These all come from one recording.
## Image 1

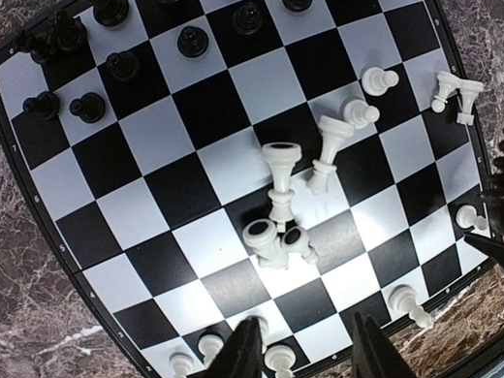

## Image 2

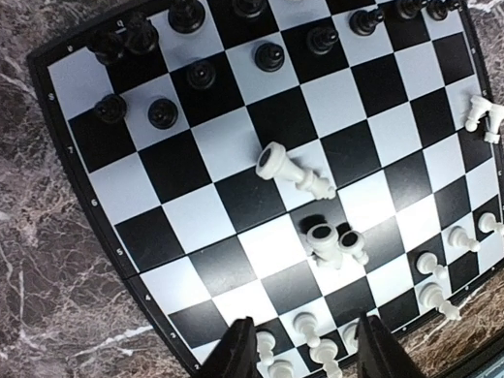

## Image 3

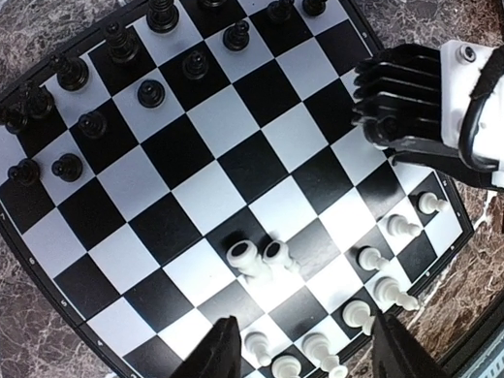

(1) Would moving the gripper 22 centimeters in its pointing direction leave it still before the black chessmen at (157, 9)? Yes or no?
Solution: no
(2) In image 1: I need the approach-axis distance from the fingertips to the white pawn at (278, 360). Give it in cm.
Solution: 5.1
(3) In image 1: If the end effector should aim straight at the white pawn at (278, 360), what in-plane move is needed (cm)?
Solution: left by 1.5 / down by 10.2
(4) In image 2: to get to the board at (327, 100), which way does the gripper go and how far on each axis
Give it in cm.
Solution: right by 1.3 / up by 4.0 / forward by 11.8
